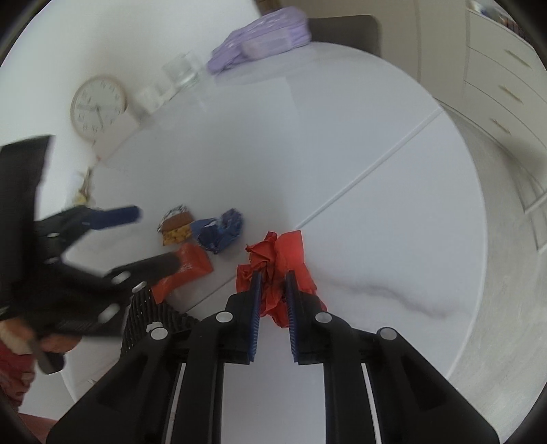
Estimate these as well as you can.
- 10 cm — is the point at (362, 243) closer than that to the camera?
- no
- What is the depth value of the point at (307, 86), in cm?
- approximately 31.9 cm
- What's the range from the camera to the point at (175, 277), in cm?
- approximately 19.9 cm
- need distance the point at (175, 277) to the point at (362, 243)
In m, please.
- approximately 0.186 m
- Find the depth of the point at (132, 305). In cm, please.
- approximately 19.5 cm
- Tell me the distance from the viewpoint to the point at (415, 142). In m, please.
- approximately 0.199 m
